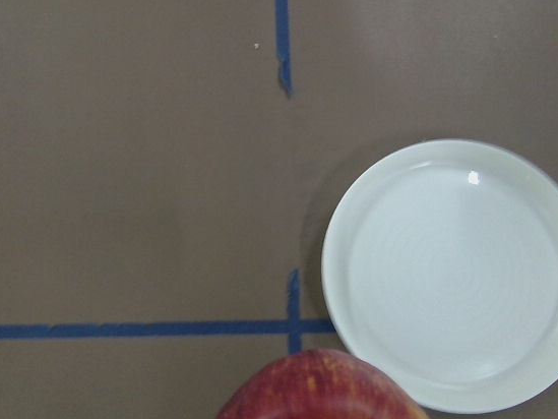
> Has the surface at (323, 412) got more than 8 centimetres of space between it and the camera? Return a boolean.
true
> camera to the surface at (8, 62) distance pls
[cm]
35.5 centimetres
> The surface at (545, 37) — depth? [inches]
14.1 inches
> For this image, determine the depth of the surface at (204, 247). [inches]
13.3 inches
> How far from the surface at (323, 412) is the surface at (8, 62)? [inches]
13.5 inches
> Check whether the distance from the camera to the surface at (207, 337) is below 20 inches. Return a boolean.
true
